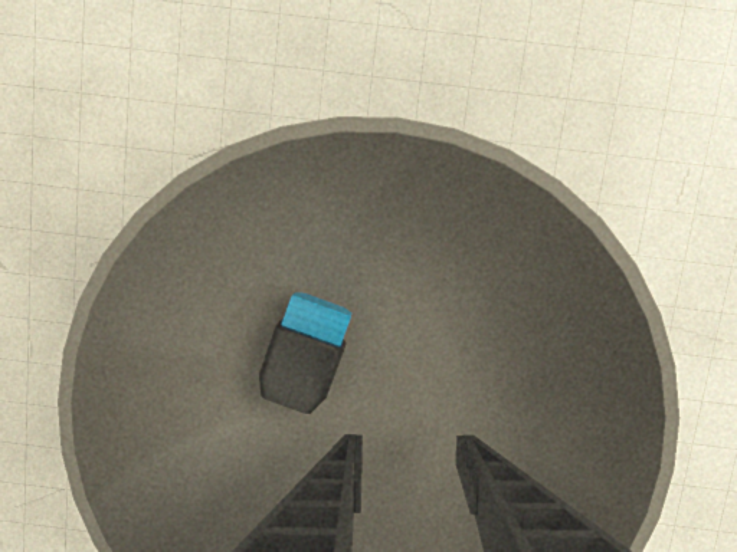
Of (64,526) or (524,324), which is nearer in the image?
(524,324)

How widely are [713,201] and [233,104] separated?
0.138 m

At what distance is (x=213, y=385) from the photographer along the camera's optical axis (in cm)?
15.7

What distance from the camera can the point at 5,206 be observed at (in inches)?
6.32

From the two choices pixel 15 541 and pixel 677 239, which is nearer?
pixel 677 239

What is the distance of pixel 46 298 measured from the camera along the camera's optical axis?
164mm

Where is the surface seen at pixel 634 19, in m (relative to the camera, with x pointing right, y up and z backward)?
(0.072, 0.069, -0.148)

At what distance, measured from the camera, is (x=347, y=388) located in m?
0.162

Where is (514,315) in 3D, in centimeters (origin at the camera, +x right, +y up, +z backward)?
(4.0, -1.1, -15.0)

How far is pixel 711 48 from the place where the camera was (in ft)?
0.486

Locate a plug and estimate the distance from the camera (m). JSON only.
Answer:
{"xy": [304, 352], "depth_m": 0.146}

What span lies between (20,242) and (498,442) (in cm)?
15.2

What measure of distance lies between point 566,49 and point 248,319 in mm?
116

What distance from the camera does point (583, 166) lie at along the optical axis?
6.05 inches

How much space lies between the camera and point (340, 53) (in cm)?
15.1

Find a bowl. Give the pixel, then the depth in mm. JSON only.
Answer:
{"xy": [425, 361], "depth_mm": 160}

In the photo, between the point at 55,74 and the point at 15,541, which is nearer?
the point at 55,74

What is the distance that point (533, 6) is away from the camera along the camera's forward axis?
0.148 metres
